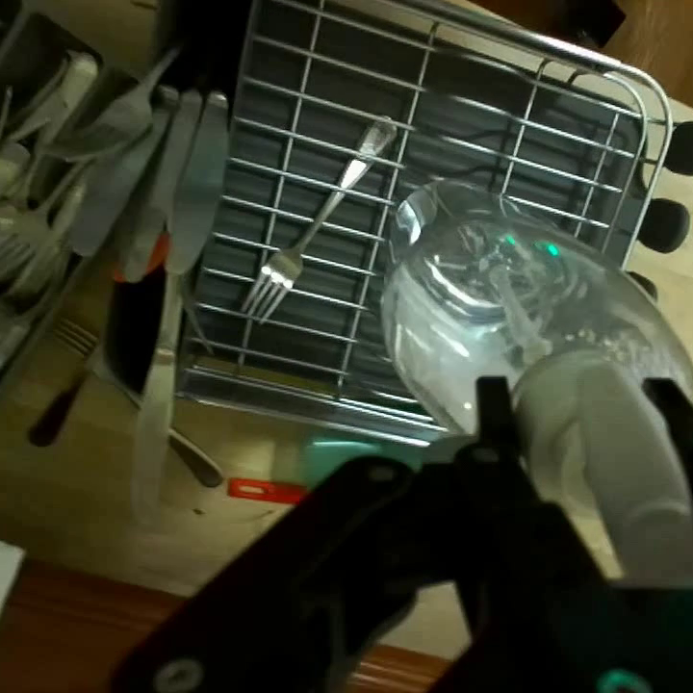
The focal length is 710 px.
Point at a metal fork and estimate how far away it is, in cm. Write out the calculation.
Location: (281, 268)
Edges: (249, 317), (385, 117)
Size in pixels = √((385 - 249)² + (317 - 117)²) = 242 px
Physical size ≈ 19.3 cm
Depth = focal length × physical size / size in pixels = 710 × 19.3 / 242 = 56.6 cm
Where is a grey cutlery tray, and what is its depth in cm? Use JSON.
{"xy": [298, 367], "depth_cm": 60.8}
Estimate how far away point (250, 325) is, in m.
0.582
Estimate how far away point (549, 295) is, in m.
0.204
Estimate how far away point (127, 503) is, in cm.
67.8
